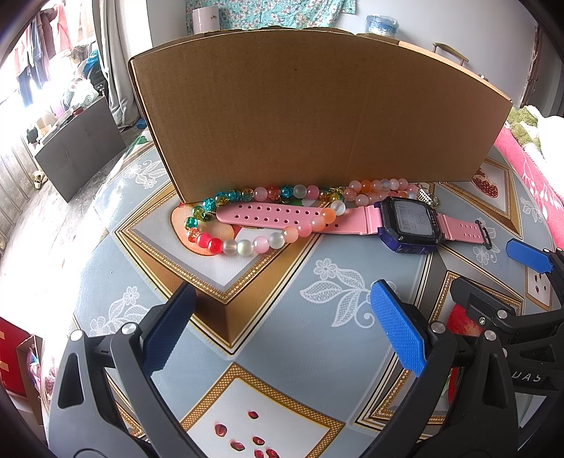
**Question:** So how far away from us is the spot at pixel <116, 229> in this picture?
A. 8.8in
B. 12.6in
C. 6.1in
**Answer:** C

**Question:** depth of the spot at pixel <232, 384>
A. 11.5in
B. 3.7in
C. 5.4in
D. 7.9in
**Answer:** B

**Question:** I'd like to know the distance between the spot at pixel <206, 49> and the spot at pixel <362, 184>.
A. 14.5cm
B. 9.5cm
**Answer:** A

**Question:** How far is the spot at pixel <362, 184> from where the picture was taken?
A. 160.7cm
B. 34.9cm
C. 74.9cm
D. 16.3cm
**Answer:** D

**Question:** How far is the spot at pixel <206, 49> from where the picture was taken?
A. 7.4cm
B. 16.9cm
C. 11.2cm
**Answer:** A

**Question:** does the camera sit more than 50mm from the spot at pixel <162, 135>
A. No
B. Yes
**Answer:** B

